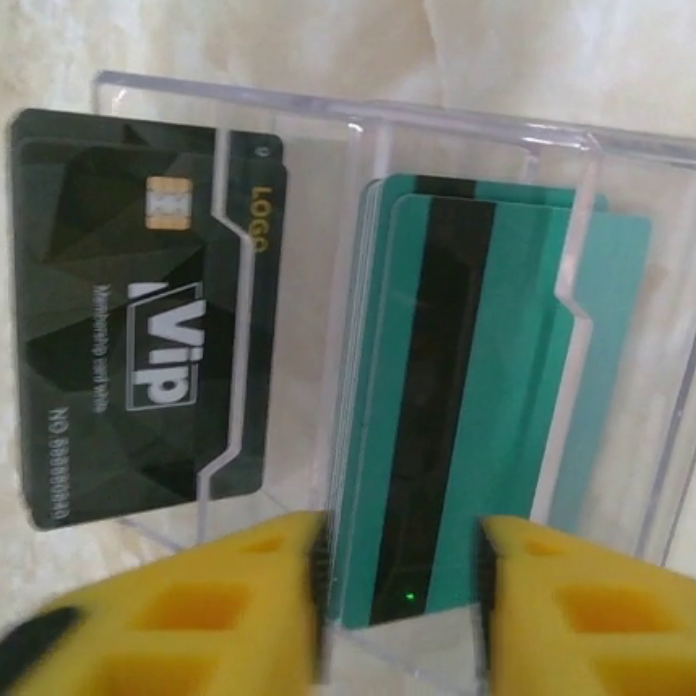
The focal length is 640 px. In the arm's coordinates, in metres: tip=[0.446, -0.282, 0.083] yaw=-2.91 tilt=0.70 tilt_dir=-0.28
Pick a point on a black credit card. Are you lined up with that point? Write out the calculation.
Black credit card: at (137, 325)
Going straight down, the gripper lands at: (505, 478)
Offset right in the picture ≈ -0.074 m
Offset up in the picture ≈ 0.025 m
Picture right, in the arm's axes = (cos(yaw), sin(yaw)) = (cos(-2.91), sin(-2.91)) = (-0.973, -0.230)
Picture up, in the arm's axes = (-sin(yaw), cos(yaw)) = (0.230, -0.973)
Move = offset right × picture right + offset up × picture up = -0.074 × (-0.973, -0.230) + 0.025 × (0.230, -0.973) = (0.078, -0.007) m
Target = tip + move = (0.446, -0.282) + (0.078, -0.007) = (0.524, -0.289) m
Length of the move = √(0.078² + (-0.007)²) = 0.078 m
Lined up (within 0.02 m)? 0.078 ≥ 0.02, so no
